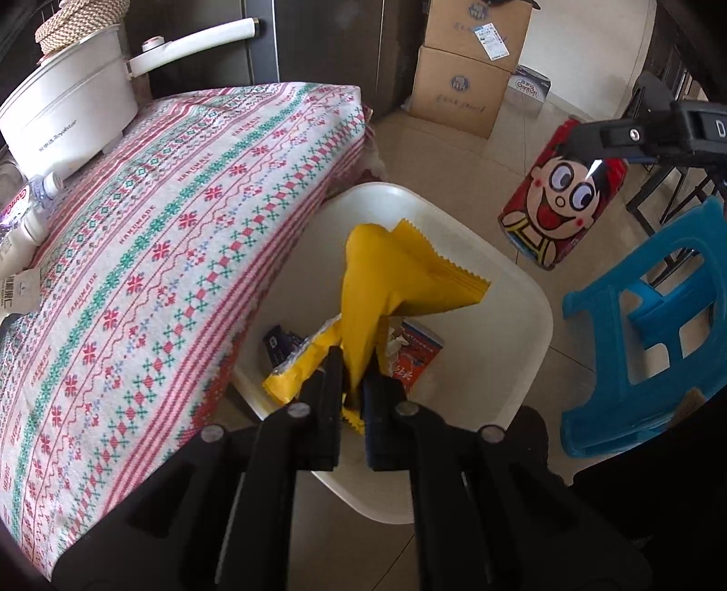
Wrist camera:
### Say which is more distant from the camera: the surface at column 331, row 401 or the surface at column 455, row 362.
the surface at column 455, row 362

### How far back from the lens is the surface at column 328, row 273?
29.7 centimetres

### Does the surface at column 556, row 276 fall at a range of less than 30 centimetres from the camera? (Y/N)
N

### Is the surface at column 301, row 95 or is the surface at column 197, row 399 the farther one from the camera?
the surface at column 301, row 95

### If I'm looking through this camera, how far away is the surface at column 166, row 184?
18.5 centimetres

